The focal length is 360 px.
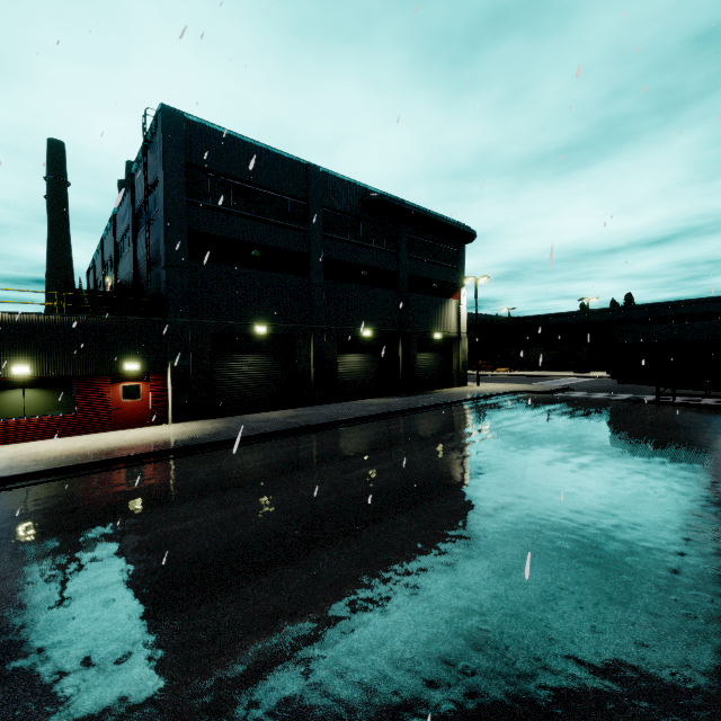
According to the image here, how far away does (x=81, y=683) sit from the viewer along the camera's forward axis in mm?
3568

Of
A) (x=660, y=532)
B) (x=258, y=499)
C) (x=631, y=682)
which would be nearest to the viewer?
(x=631, y=682)

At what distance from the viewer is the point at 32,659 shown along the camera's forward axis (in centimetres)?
387

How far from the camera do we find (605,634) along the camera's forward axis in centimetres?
400

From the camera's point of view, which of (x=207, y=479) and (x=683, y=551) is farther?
(x=207, y=479)

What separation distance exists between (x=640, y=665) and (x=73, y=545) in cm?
825

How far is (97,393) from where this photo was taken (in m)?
15.2

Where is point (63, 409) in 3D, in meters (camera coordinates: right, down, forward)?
(-12.02, 1.98, 14.59)

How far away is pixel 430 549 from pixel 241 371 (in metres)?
16.0

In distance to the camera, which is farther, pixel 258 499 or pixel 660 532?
pixel 258 499

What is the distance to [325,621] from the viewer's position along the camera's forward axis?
14.2ft

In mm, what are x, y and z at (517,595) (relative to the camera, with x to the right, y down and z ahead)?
(2049, 3062, 4699)

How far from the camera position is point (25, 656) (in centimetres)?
392

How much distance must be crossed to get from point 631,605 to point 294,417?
1504 cm

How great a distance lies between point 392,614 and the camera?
173 inches

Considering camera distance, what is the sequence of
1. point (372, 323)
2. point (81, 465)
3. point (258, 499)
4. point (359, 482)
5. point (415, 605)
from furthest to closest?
1. point (372, 323)
2. point (81, 465)
3. point (359, 482)
4. point (258, 499)
5. point (415, 605)

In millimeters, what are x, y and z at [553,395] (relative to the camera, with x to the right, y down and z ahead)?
(14085, 2587, 26281)

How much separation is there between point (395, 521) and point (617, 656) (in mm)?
3755

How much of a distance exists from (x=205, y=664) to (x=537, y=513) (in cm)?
611

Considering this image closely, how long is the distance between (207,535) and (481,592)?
15.4 feet

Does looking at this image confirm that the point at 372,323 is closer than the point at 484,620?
No

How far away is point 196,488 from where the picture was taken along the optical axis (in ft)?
29.5

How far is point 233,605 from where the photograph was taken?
464 cm
